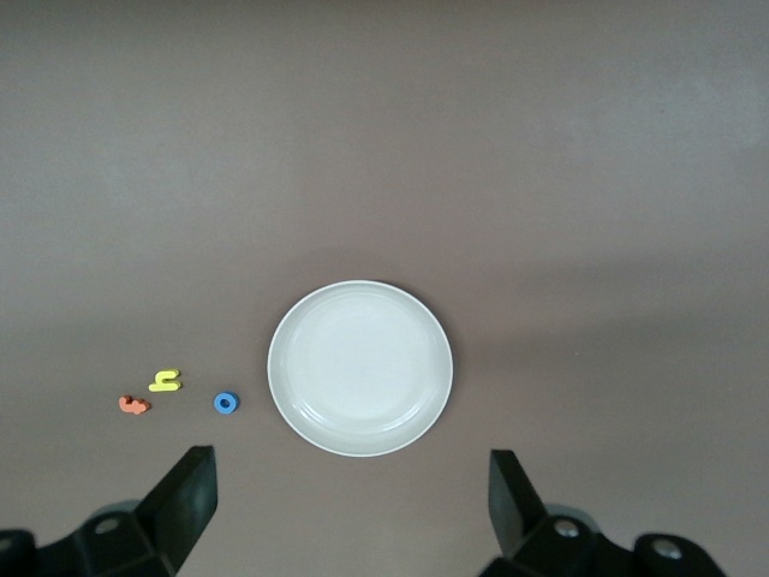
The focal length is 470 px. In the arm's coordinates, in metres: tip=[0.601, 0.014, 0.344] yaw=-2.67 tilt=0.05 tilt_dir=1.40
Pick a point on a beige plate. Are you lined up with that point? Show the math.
Beige plate: at (359, 367)
Going straight down, the gripper lands at: (383, 297)
Offset right in the picture ~ -0.028 m
Offset up in the picture ~ -0.080 m
Picture right, in the arm's axes = (cos(yaw), sin(yaw)) = (cos(-2.67), sin(-2.67)) = (-0.891, -0.454)
Picture up, in the arm's axes = (-sin(yaw), cos(yaw)) = (0.454, -0.891)
Move = offset right * picture right + offset up * picture up = -0.028 * (-0.891, -0.454) + (-0.080) * (0.454, -0.891) = (-0.011, 0.084) m
Goal = tip + move = (0.601, 0.014) + (-0.011, 0.084) = (0.590, 0.098) m
Distance to move = sqrt((-0.011)**2 + 0.084**2) = 0.085 m
Lined up (within 0.02 m)? 0.085 >= 0.02, so no
